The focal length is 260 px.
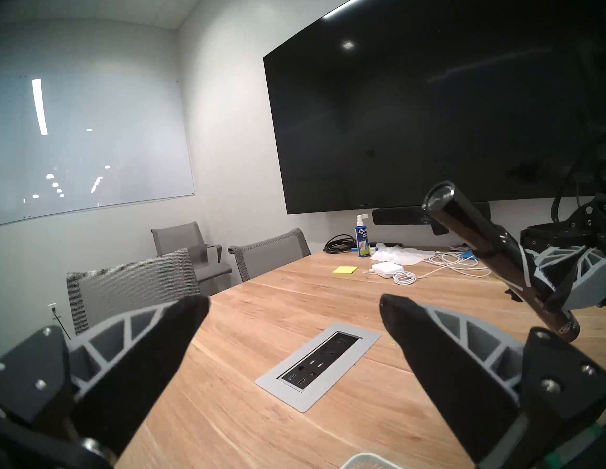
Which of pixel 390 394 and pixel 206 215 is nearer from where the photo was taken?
pixel 390 394

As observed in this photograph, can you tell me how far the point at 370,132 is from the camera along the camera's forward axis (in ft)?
3.550

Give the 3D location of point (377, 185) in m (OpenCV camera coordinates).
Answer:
(0.328, -0.215, 1.118)

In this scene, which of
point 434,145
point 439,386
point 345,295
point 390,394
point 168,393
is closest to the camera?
point 439,386

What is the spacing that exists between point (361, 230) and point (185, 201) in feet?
6.503

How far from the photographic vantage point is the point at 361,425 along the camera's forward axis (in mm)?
316

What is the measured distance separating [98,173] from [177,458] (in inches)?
94.37

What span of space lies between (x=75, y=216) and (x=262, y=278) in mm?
1856

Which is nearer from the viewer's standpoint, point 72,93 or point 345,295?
point 345,295

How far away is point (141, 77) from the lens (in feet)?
6.981

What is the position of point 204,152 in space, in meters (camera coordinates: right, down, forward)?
(-0.910, -0.759, 2.290)

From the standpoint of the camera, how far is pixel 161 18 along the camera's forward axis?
6.784 ft

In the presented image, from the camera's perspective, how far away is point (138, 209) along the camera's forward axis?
2154 millimetres

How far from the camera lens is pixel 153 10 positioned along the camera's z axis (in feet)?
6.300

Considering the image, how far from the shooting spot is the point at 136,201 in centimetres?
215.0

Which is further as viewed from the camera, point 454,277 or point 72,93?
point 72,93

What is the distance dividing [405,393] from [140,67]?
3.068 m

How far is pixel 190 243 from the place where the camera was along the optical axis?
2389 millimetres

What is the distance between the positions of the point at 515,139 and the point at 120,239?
2.649m

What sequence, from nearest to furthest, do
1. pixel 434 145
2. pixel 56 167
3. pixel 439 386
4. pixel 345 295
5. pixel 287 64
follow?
pixel 439 386
pixel 345 295
pixel 434 145
pixel 287 64
pixel 56 167

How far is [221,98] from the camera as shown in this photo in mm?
1962

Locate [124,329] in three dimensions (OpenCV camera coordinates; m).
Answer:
(-0.055, 0.030, 0.072)

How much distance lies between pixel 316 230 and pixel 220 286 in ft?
4.484
